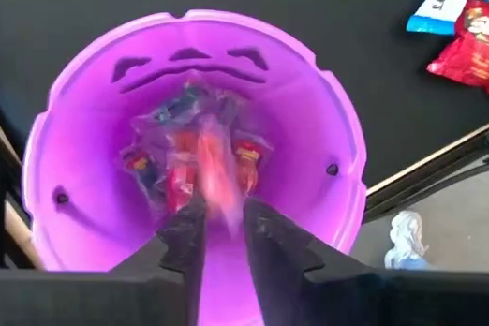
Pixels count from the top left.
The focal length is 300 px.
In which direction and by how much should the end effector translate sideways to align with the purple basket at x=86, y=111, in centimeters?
Roughly 7.9 cm to the left for the purple basket at x=86, y=111.
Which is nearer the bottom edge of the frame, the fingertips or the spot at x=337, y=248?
The spot at x=337, y=248 is closer to the bottom edge than the fingertips.
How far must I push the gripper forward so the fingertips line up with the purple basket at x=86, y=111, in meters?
Around 0.086 m forward.
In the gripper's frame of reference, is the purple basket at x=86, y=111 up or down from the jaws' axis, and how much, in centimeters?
The TCP, moving up or down in the gripper's frame to center on the purple basket at x=86, y=111, needs to go 2.0 cm up.
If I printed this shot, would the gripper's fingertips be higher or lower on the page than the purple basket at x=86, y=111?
The gripper's fingertips are lower in the shot.
